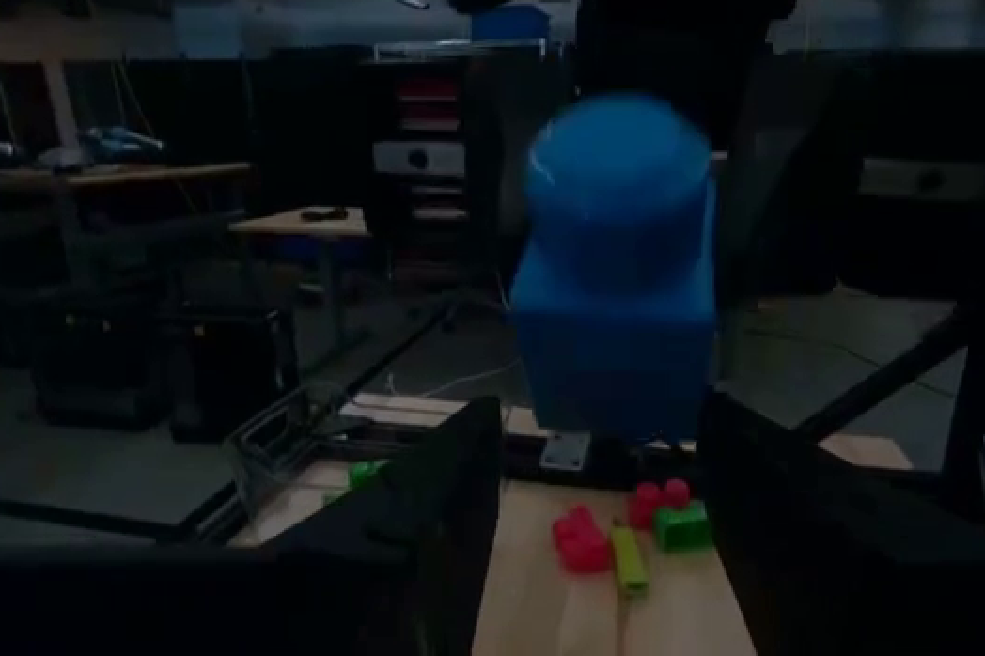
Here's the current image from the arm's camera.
### At a constant speed, which of the chunky green block at (x=683, y=525) or the blue block at (x=611, y=297) would the camera reach sooner if heading straight for it?
the blue block

### If they were exactly equal in size, which would fill more of the frame: the chunky green block at (x=683, y=525) or the blue block at (x=611, y=297)?
the blue block

### Would a line sliding down from the top of the photo reach the small plastic toy brick at (x=628, y=561) before the blue block at (x=611, y=297)?
no

